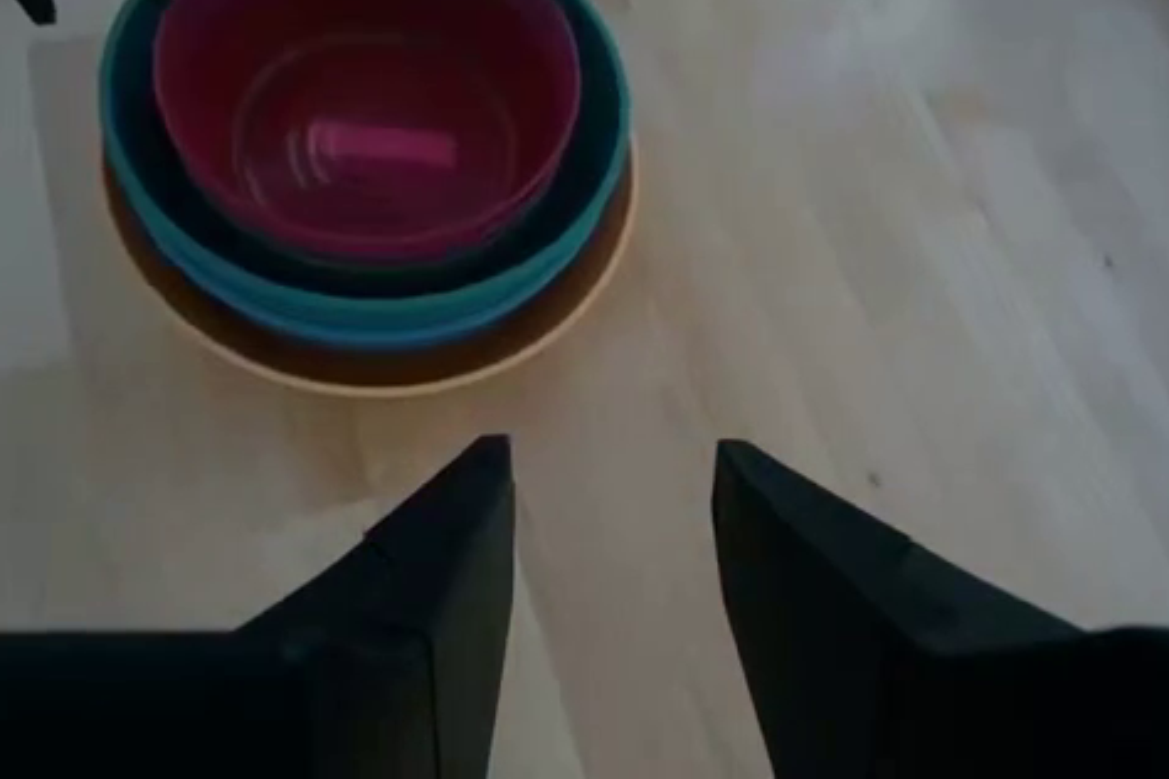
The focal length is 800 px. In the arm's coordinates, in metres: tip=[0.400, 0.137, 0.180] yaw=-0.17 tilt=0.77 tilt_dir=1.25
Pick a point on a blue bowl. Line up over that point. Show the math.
Blue bowl: at (237, 272)
Where the gripper would land: (480, 593)
Error right in the image ≈ -0.072 m
Error up in the image ≈ 0.068 m
Image right, in the arm's axes = (cos(yaw), sin(yaw)) = (cos(-0.17), sin(-0.17)) = (0.986, -0.169)
Image up, in the arm's axes = (-sin(yaw), cos(yaw)) = (0.169, 0.986)
Move = error right × image right + error up × image up = -0.072 × (0.986, -0.169) + 0.068 × (0.169, 0.986) = (-0.059, 0.079) m
Target = tip + move = (0.400, 0.137) + (-0.059, 0.079) = (0.341, 0.216) m
Length of the move = √((-0.059)² + 0.079²) = 0.099 m
Lined up to begin with (within 0.02 m)? 0.099 ≥ 0.02, so no
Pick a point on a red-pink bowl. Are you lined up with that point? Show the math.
Red-pink bowl: at (368, 67)
Where the gripper would land: (480, 593)
Error right in the image ≈ -0.048 m
Error up in the image ≈ 0.166 m
Image right, in the arm's axes = (cos(yaw), sin(yaw)) = (cos(-0.17), sin(-0.17)) = (0.986, -0.169)
Image up, in the arm's axes = (-sin(yaw), cos(yaw)) = (0.169, 0.986)
Move = error right × image right + error up × image up = -0.048 × (0.986, -0.169) + 0.166 × (0.169, 0.986) = (-0.019, 0.172) m
Target = tip + move = (0.400, 0.137) + (-0.019, 0.172) = (0.381, 0.309) m
Length of the move = √((-0.019)² + 0.172²) = 0.173 m
Lined up (within 0.02 m)? 0.173 ≥ 0.02, so no
